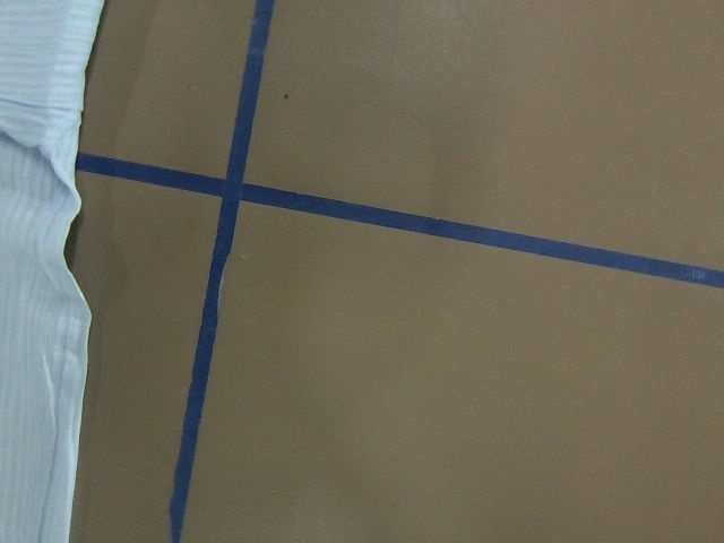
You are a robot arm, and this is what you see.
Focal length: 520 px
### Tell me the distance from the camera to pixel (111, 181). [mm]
Roughly 293 millimetres from the viewpoint.

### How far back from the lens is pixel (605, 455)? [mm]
322 millimetres, roughly.

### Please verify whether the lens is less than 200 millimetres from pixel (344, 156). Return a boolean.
False

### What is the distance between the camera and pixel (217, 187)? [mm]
297 millimetres, roughly.

